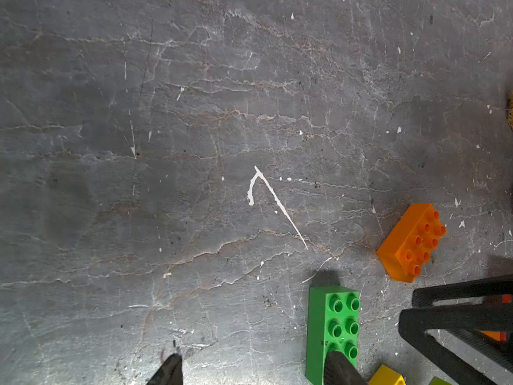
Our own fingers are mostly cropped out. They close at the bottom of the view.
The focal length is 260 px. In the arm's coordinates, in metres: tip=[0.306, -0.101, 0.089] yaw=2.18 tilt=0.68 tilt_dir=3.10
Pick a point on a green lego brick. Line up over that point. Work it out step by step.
Green lego brick: pixel (333, 301)
Going straight down, the gripper lands at: (202, 316)
Gap right in the image: about 0.085 m
Gap up in the image: about 0.005 m
Image right, in the arm's axes = (cos(yaw), sin(yaw)) = (cos(2.18), sin(2.18)) = (-0.572, 0.820)
Image up, in the arm's axes = (-sin(yaw), cos(yaw)) = (-0.820, -0.572)
Move = gap right * image right + gap up * image up = 0.085 * (-0.572, 0.820) + 0.005 * (-0.820, -0.572) = (-0.053, 0.067) m
New position = tip + move = (0.306, -0.101) + (-0.053, 0.067) = (0.253, -0.034) m
Length of the move = sqrt((-0.053)^2 + 0.067^2) = 0.085 m
Lined up before the move (within 0.02 m)? 0.085 >= 0.02, so no
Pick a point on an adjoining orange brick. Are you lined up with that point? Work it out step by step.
Adjoining orange brick: pixel (406, 249)
Going straight down, the gripper lands at: (202, 316)
Gap right in the image: about 0.162 m
Gap up in the image: about 0.037 m
Image right, in the arm's axes = (cos(yaw), sin(yaw)) = (cos(2.18), sin(2.18)) = (-0.572, 0.820)
Image up, in the arm's axes = (-sin(yaw), cos(yaw)) = (-0.820, -0.572)
Move = gap right * image right + gap up * image up = 0.162 * (-0.572, 0.820) + 0.037 * (-0.820, -0.572) = (-0.123, 0.112) m
New position = tip + move = (0.306, -0.101) + (-0.123, 0.112) = (0.183, 0.011) m
Length of the move = sqrt((-0.123)^2 + 0.112^2) = 0.166 m
Lined up (within 0.02 m)? 0.166 >= 0.02, so no
